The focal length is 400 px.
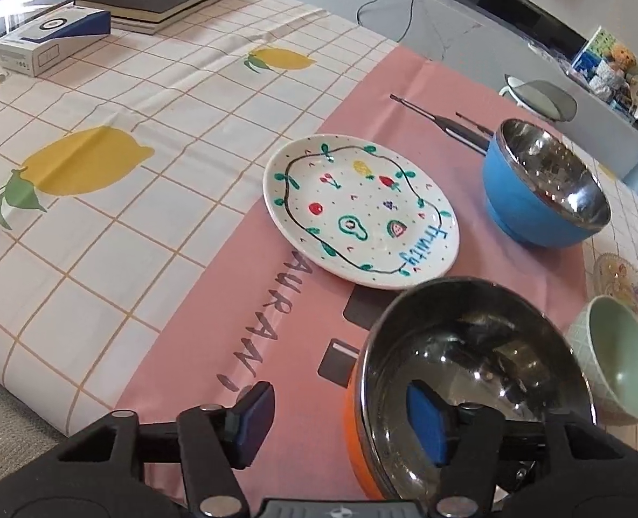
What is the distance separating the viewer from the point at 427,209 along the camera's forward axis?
0.955 feet

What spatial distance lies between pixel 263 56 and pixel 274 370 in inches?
13.03

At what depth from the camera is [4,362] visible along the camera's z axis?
156 millimetres

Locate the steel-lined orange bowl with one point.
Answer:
[473, 382]

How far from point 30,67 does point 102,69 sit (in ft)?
0.251

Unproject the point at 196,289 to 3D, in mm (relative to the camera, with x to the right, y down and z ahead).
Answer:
(-66, 16, 211)

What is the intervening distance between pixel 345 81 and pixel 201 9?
237mm

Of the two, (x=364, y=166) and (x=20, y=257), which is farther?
(x=364, y=166)

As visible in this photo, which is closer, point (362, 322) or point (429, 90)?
point (362, 322)

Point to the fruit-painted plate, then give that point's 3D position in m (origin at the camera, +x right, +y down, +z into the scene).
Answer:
(360,209), at (0.028, -0.034, 0.271)

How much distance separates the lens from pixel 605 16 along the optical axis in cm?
116.7

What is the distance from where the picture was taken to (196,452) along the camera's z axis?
75 mm

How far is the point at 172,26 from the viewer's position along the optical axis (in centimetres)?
39.2

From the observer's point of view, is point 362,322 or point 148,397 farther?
point 362,322

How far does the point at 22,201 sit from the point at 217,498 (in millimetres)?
246

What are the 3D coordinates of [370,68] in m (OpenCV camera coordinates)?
(0.057, -0.225, 0.433)

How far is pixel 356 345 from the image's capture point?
0.709 ft

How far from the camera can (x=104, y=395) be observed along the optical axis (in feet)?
0.536

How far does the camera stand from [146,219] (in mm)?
228
